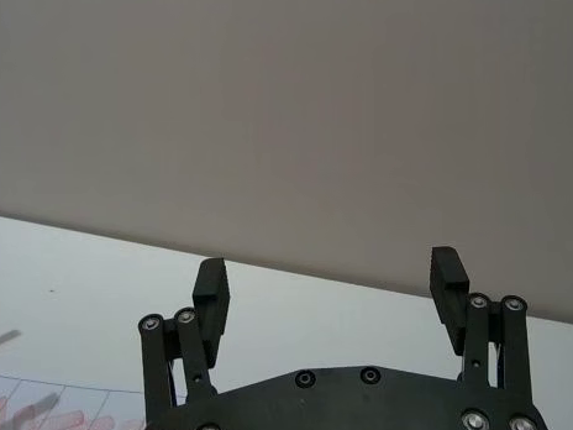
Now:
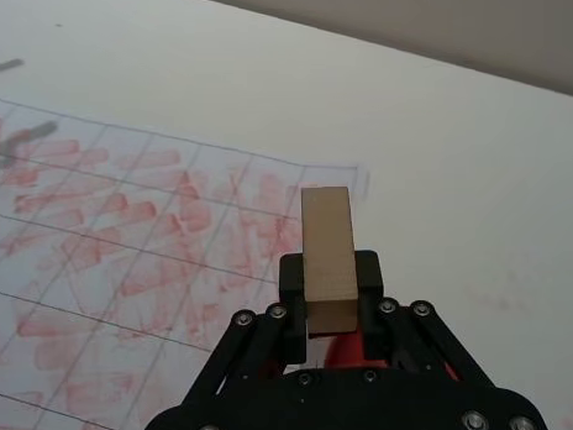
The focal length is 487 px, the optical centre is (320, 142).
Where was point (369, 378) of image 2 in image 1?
on the gripper
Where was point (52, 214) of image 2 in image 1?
out of view
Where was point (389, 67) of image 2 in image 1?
[346, 303]
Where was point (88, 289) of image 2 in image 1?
out of view
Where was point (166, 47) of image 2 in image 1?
[154, 305]
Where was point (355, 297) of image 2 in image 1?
out of view
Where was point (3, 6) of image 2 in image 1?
out of view
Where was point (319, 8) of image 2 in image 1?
[282, 256]
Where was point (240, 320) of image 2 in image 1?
on the gripper
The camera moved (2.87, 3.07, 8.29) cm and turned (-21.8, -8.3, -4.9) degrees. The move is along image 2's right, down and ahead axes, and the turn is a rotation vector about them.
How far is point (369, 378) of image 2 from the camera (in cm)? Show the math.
In image 1: it moves with the camera, so can't triangulate
Estimated depth ≈ 10.8 cm
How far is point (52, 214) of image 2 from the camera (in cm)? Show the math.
In image 1: out of view, so can't triangulate
Estimated depth ≈ 24.2 cm
